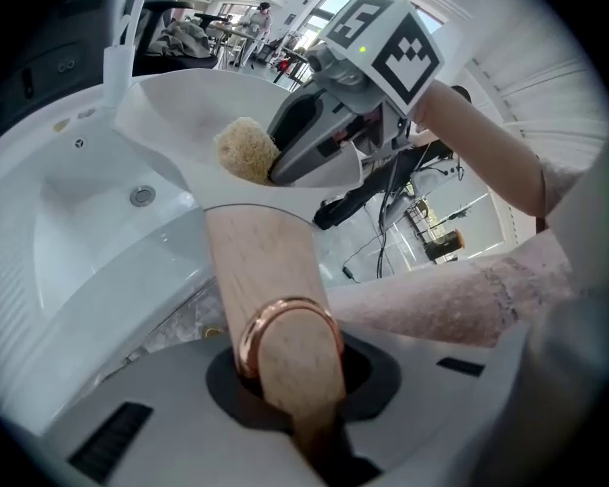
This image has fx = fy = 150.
So how far is the spot at pixel (316, 235) from the scrubber at pixel (246, 148) in centimetres? Number only.
131.9
So how far is the spot at pixel (357, 131) from the spot at pixel (350, 116) in centimetres? Number only.
2.7
So how far is the spot at pixel (316, 146) from the spot at pixel (334, 265) in centimetres? Number only.
134.4
So how far is the spot at pixel (309, 153) from the spot at pixel (293, 178) in centimetres? Number only.
3.2
between the spot at pixel (357, 131) and the spot at pixel (334, 265) which is further from camera
spot at pixel (334, 265)
